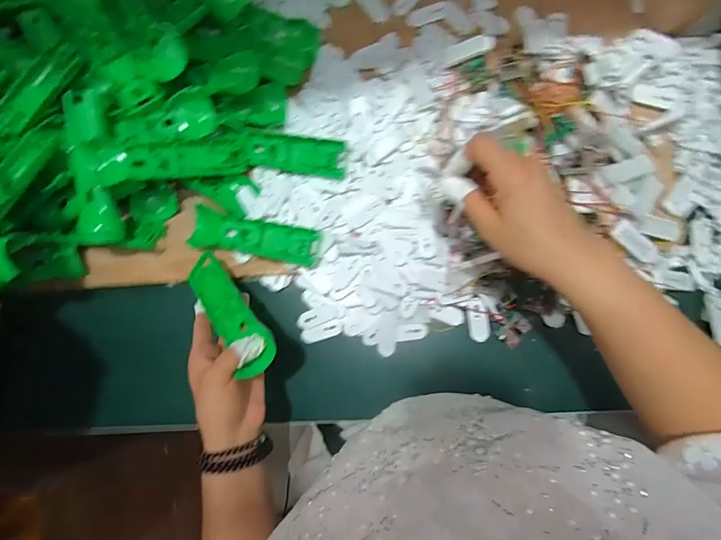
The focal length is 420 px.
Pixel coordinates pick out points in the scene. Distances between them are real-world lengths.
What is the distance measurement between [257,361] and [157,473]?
395 mm

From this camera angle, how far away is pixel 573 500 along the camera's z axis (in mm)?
242

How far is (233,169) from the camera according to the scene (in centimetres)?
49.9

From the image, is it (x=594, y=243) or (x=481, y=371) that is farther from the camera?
(x=481, y=371)

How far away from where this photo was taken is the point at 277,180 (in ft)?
1.643

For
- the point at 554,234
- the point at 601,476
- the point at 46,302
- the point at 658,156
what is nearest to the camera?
the point at 601,476

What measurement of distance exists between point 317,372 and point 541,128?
1.206 ft

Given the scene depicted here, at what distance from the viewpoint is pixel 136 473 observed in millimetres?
591

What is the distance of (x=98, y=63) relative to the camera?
45.1 cm

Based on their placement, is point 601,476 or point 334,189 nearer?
point 601,476

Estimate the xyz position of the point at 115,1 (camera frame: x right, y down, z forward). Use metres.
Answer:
(-0.262, -0.285, 0.450)

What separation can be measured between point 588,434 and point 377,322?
24.9 centimetres

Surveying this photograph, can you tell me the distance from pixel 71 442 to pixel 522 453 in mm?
525

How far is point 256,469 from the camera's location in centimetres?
37.7

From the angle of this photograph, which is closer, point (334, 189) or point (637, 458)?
point (637, 458)

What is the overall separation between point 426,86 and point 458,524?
43.2 centimetres

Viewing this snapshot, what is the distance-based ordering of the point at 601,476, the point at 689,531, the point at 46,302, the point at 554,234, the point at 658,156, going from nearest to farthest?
the point at 689,531 → the point at 601,476 → the point at 554,234 → the point at 658,156 → the point at 46,302

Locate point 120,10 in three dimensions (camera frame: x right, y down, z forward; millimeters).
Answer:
(-256, -275, 448)

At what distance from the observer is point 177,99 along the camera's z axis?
0.467 meters

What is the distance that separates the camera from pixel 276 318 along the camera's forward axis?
50.4 cm

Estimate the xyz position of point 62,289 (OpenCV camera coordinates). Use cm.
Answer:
(-38.7, 2.6, 53.1)

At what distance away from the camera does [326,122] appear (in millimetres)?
501

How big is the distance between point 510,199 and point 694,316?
30.7cm
